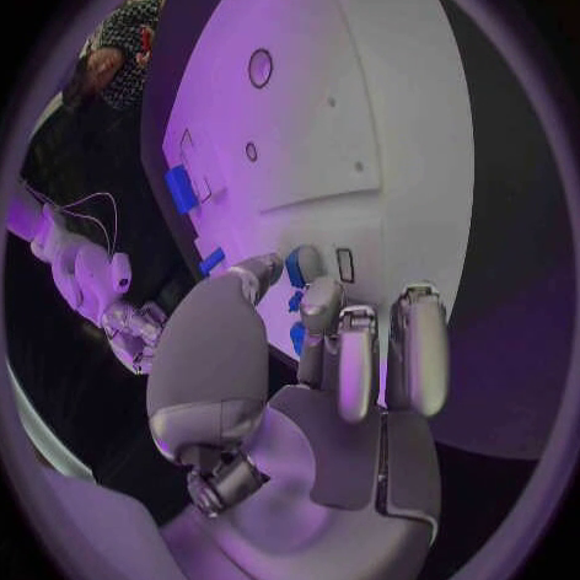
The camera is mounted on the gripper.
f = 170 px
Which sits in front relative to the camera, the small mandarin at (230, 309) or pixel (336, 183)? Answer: Can't see any small mandarin
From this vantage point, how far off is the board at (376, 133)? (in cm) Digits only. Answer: 6.5
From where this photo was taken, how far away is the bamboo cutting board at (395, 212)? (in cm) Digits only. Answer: Not visible
